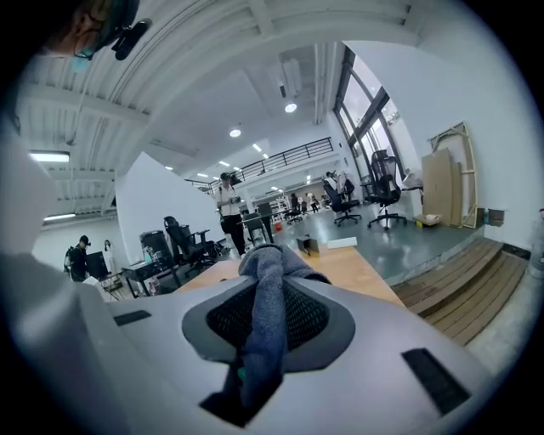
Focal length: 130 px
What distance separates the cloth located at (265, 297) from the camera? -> Approximately 8.5 cm.
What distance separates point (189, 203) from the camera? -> Approximately 403.5 cm.
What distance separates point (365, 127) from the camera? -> Approximately 301.4 cm.
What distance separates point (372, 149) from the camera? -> Approximately 315.7 cm.
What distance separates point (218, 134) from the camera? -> Approximately 529.4 cm.
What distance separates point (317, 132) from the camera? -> Approximately 574.1 cm.
